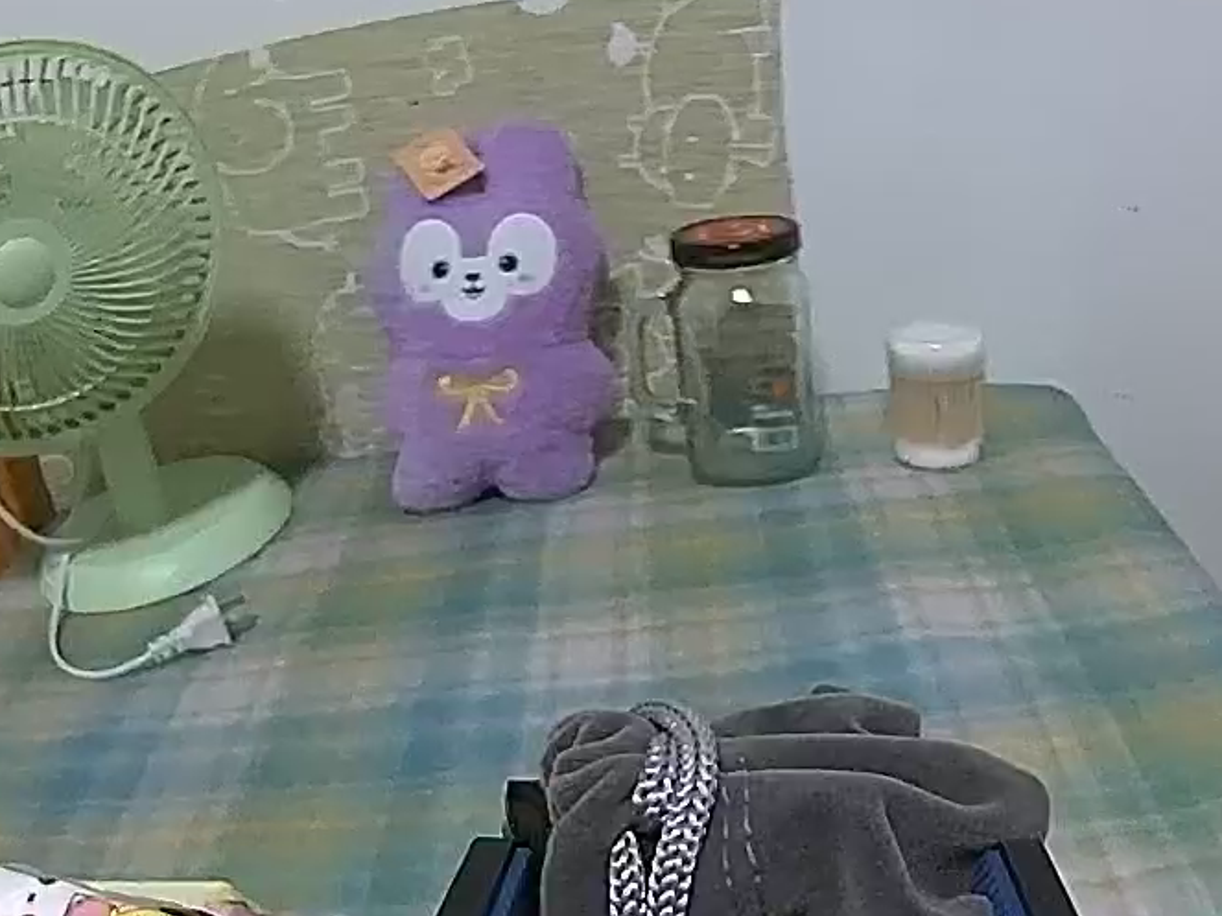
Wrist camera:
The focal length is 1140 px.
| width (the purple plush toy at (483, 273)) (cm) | 12.0 |
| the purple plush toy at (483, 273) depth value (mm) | 609 |
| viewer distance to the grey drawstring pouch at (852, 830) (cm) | 11.1 |
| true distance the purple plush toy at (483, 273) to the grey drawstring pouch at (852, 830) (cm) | 56.0 |
